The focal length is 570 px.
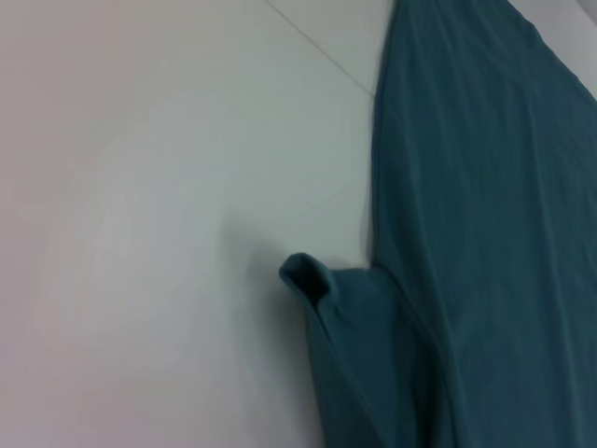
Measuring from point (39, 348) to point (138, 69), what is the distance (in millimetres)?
119

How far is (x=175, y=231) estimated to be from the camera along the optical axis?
8.14 inches

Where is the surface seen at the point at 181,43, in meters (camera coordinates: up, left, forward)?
(0.081, 0.049, 0.251)

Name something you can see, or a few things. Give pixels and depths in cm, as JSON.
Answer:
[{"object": "small lip", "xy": [308, 278], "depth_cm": 24.0}]

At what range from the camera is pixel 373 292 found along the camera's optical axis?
26.1cm

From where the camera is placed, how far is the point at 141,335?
7.15 inches

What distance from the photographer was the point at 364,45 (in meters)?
0.361

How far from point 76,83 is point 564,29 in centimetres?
65.9

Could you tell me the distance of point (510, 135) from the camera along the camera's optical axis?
440 mm

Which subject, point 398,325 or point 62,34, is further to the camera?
point 398,325

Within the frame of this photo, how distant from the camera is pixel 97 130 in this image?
20.3 centimetres

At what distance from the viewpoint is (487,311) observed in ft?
1.027

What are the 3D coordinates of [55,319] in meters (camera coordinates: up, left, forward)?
(-0.027, 0.069, 0.166)

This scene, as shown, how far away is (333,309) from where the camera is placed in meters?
0.240

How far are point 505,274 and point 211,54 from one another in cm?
21.4

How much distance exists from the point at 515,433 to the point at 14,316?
23.7cm

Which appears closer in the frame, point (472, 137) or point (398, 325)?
point (398, 325)
